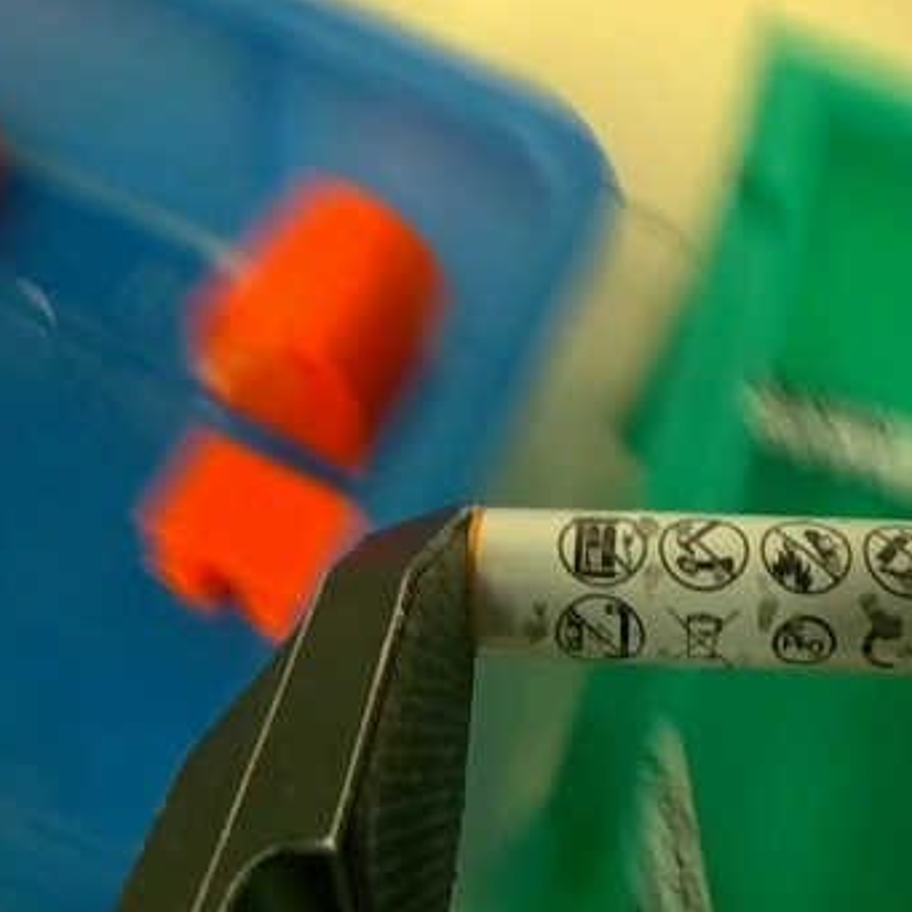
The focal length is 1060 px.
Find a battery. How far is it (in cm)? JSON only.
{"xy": [747, 589], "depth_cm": 9.2}
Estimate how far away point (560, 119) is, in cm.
17.7
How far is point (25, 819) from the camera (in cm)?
17.2
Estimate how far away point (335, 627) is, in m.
0.072
